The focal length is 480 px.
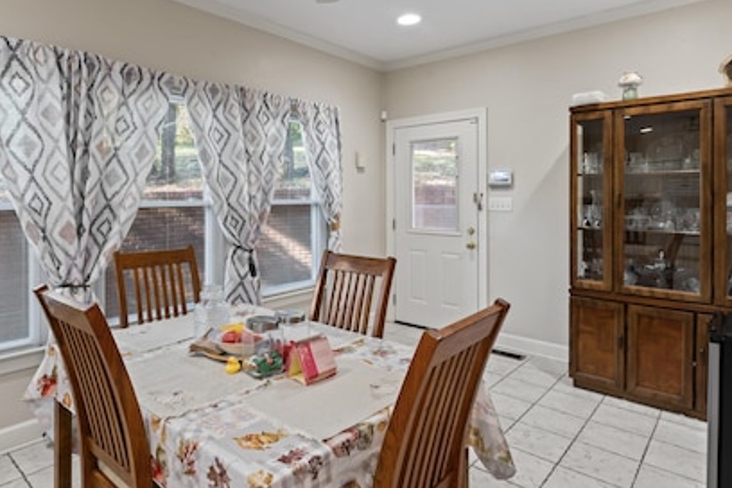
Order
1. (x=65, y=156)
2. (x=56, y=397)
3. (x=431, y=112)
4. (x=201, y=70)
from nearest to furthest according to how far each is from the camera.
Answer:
(x=56, y=397) → (x=65, y=156) → (x=201, y=70) → (x=431, y=112)

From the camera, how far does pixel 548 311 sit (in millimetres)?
4037

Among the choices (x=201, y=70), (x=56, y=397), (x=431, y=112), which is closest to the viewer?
(x=56, y=397)

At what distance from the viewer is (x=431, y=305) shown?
4715 mm

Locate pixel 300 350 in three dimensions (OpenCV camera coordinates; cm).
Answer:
(-22, 34, 160)

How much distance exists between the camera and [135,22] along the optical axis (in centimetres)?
271

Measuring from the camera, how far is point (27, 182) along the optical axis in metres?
2.28

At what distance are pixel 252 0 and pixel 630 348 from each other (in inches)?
134

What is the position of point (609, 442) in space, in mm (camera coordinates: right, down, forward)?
(1289, 1046, 2862)

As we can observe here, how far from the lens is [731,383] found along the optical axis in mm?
1996

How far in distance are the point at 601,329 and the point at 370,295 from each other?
1900mm

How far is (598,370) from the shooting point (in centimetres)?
348

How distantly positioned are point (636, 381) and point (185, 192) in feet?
10.5

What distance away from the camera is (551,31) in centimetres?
372

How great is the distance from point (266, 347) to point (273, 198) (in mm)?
2255

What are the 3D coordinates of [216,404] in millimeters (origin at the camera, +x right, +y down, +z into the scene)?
(-438, 452, 1404)

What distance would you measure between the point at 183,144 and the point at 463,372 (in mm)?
2600

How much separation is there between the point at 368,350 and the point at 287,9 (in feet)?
8.40

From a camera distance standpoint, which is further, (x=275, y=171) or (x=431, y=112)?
(x=431, y=112)

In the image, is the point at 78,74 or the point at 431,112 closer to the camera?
the point at 78,74

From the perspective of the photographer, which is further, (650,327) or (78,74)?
(650,327)

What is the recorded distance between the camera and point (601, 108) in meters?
3.28

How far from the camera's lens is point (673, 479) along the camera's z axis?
253cm
